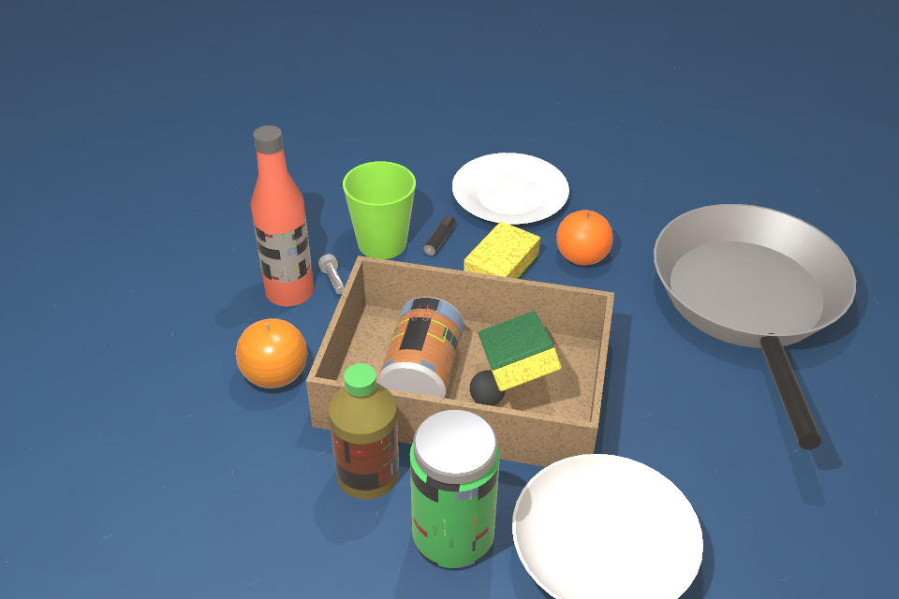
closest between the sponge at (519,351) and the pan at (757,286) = sponge
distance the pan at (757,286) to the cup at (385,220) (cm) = 46.9
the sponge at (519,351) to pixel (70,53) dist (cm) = 103.4
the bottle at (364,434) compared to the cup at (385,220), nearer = bottle
